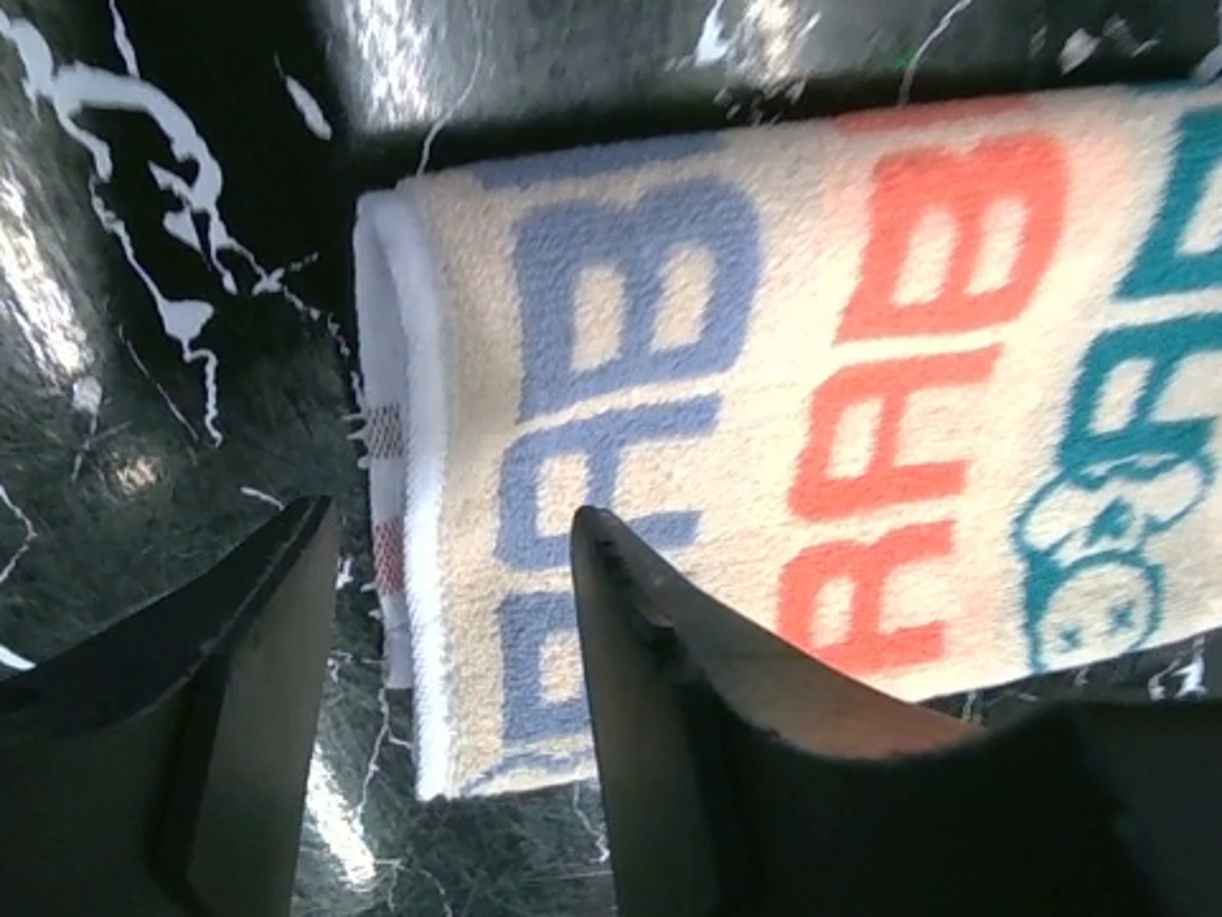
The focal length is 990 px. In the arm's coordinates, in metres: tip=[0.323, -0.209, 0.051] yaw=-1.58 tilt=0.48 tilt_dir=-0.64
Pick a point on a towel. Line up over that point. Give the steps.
Towel: at (915, 374)
Spot straight below the gripper: (424, 474)
Offset right in the picture: about 0.094 m
Offset up in the picture: about 0.006 m
Picture right, in the arm's axes = (cos(yaw), sin(yaw)) = (cos(-1.58), sin(-1.58)) = (-0.009, -1.000)
Picture up, in the arm's axes = (-sin(yaw), cos(yaw)) = (1.000, -0.009)
Move = offset right * picture right + offset up * picture up = 0.094 * (-0.009, -1.000) + 0.006 * (1.000, -0.009) = (0.005, -0.094) m
New position = tip + move = (0.323, -0.209) + (0.005, -0.094) = (0.328, -0.303) m
Distance to move = sqrt(0.005^2 + (-0.094)^2) = 0.094 m
Already lined up (within 0.02 m)? 0.094 >= 0.02, so no
